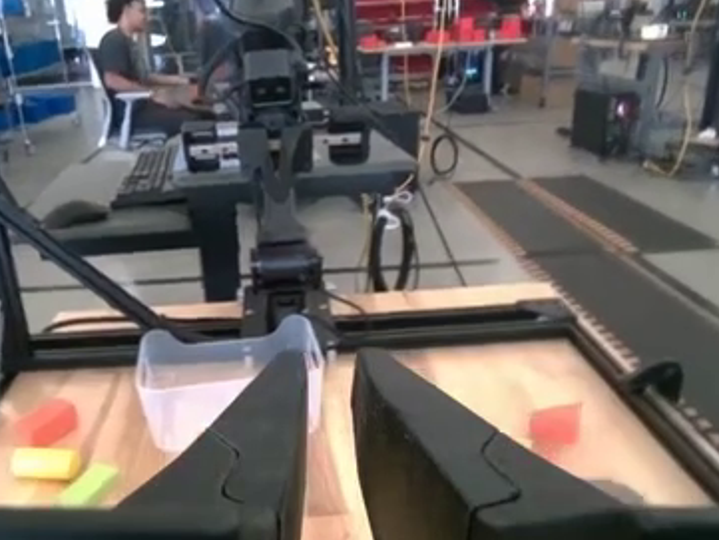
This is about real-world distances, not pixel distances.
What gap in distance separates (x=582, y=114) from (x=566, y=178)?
0.837 meters

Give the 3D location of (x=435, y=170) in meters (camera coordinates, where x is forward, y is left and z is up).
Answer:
(4.746, -0.520, 0.715)

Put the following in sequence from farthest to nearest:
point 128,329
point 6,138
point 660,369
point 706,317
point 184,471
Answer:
point 6,138 > point 706,317 > point 128,329 > point 660,369 > point 184,471

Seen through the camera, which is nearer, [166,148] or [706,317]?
[166,148]

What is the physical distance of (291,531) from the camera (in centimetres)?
7.2

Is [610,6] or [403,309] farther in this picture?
[610,6]

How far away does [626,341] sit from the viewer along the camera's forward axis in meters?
2.558

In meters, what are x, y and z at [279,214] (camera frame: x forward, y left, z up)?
(0.803, 0.102, 0.070)

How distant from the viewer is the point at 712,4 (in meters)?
4.445

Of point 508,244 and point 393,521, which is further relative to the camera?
point 508,244

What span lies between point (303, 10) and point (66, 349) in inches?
20.79

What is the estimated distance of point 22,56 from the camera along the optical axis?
458.1 cm

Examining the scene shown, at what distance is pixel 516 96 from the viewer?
5607mm

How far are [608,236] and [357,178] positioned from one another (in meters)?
2.693

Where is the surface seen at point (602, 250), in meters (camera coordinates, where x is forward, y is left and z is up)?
(3.396, -1.187, 0.099)

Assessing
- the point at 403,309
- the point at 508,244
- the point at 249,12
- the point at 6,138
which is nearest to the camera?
the point at 249,12

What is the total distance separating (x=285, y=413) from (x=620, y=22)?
17.669 ft

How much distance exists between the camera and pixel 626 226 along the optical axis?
3.695 m

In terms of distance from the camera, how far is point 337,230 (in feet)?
11.715

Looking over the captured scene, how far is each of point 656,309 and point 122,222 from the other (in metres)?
2.333

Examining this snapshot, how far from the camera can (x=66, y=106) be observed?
501.8 centimetres

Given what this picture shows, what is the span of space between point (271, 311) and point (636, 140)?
464.1 cm

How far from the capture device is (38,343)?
82.2 cm
